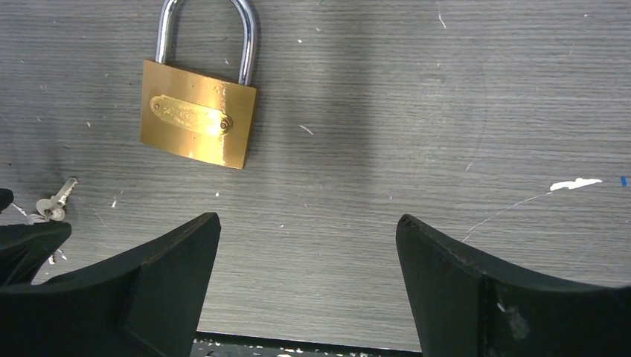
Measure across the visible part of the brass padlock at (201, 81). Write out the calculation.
Real size ≈ 6.1 cm
Opposite edges: (143, 79), (248, 84)
Size in the image = √((248 − 143)² + (84 − 79)²) = 105 px
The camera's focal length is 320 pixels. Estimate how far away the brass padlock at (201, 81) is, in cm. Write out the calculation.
Depth = focal length × real size ÷ size in the image = 320 × 6.1 ÷ 105 = 18.6 cm
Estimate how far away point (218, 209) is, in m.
0.225
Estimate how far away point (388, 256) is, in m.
0.227
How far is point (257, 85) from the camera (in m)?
0.192
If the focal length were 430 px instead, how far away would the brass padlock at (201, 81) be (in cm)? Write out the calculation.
Depth = focal length × real size ÷ size in the image = 430 × 6.1 ÷ 105 = 25.0 cm
